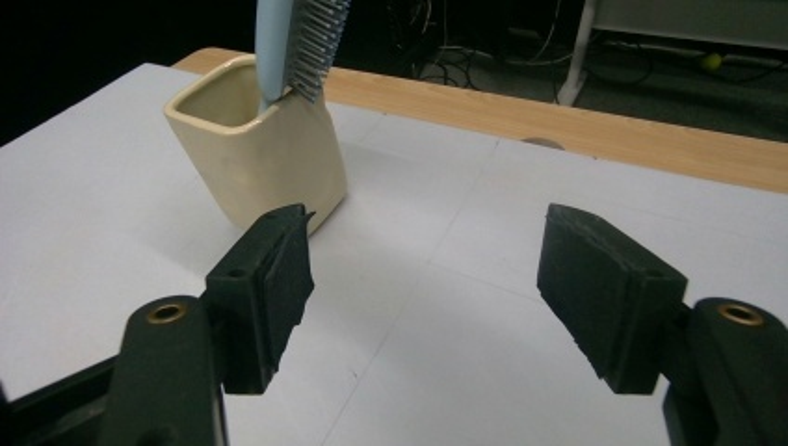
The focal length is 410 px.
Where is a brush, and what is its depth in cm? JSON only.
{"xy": [300, 23], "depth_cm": 21.0}
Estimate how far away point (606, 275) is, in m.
0.077
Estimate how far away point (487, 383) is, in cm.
21.8
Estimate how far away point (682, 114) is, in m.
1.413
